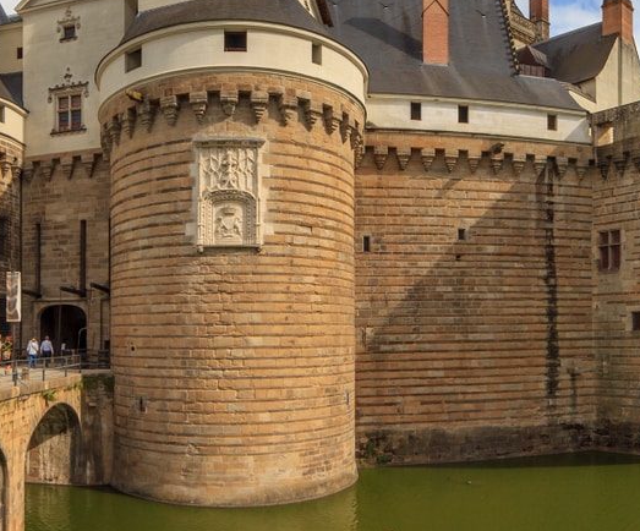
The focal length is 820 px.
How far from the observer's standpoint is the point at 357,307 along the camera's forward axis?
29527 millimetres

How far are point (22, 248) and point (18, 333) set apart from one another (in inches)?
130

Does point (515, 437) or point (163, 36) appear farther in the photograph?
point (515, 437)

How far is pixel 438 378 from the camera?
30.1 meters

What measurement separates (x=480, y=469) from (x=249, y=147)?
14014 mm

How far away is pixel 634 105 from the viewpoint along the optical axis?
31.2 meters

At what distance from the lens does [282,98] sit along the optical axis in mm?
23818

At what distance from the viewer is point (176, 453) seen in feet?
77.7

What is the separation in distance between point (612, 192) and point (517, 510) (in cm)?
1416

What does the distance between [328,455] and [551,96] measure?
681 inches

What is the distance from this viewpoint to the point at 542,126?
32064mm

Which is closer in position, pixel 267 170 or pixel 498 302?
pixel 267 170

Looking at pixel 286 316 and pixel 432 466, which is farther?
pixel 432 466

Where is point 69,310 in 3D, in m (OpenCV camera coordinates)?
(-10.31, 1.80, 33.40)

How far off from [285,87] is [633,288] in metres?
16.1

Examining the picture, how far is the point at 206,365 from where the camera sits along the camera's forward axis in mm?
23332

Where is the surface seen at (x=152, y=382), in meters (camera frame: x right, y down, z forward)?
(-4.94, 3.40, 24.17)

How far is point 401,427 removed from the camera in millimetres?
29605

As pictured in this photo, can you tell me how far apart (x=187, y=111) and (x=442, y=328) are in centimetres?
1250

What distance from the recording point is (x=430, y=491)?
26.0 meters

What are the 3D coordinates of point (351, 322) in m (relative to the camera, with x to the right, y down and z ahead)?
(1.00, 1.78, 26.43)
